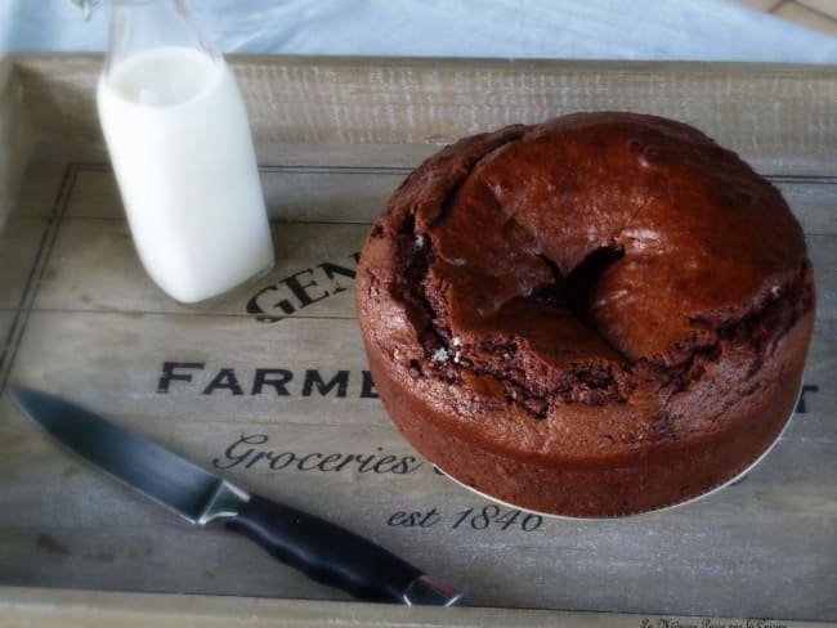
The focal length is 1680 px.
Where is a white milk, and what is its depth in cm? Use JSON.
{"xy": [186, 171], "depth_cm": 90.1}
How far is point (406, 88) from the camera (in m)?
1.02
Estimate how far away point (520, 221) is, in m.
0.82
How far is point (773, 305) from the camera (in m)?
0.79
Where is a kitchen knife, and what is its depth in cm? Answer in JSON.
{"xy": [236, 507], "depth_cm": 84.2}
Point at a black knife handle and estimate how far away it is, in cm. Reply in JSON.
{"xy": [336, 555], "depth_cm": 81.8}
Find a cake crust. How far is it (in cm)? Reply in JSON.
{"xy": [587, 313], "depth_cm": 81.4}
